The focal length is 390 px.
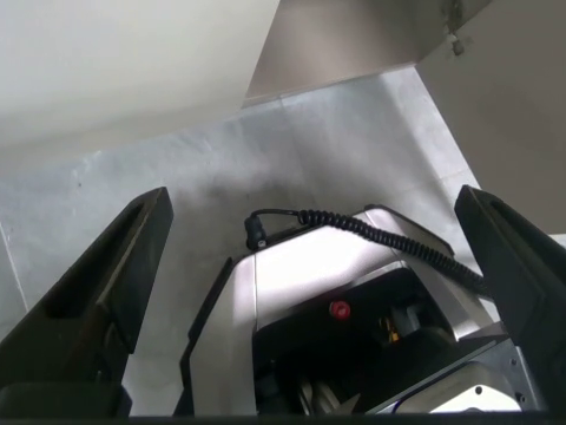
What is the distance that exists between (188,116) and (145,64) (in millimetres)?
171

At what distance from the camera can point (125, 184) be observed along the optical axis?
0.693 m

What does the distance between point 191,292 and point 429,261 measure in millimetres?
423

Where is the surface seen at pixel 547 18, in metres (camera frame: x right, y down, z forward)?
(0.355, -0.260, 0.507)

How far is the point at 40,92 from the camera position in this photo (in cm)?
34.2

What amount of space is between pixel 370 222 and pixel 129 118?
345mm

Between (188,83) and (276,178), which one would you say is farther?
(276,178)

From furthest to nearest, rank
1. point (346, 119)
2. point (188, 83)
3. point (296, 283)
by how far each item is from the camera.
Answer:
point (346, 119) → point (296, 283) → point (188, 83)

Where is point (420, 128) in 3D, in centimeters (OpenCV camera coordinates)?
(31.1, -19.0, 86.6)

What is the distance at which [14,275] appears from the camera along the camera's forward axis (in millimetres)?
637

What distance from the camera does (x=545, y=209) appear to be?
650 millimetres

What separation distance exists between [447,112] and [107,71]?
2.020ft

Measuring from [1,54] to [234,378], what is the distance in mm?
418

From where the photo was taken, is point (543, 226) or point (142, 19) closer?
point (142, 19)

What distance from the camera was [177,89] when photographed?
1.430ft

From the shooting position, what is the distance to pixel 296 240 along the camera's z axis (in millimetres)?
508

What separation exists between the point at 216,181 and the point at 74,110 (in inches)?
14.02

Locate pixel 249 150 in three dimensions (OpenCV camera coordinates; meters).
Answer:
(-0.066, -0.121, 0.760)

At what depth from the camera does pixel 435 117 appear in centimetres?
88.0

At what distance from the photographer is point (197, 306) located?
2.351 feet

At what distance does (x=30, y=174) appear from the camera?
653mm

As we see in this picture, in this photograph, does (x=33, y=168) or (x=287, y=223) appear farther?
(x=287, y=223)

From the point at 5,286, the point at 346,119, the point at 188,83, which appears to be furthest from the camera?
the point at 346,119
